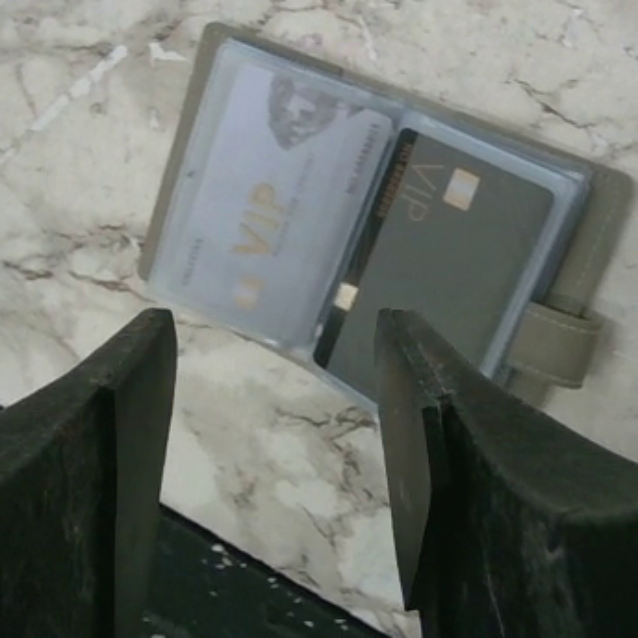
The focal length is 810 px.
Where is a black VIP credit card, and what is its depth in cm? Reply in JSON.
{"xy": [453, 230], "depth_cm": 24.4}
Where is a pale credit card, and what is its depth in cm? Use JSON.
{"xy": [245, 266], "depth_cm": 27.8}
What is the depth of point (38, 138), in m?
0.347
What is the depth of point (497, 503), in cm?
6.3
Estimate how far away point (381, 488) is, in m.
0.280
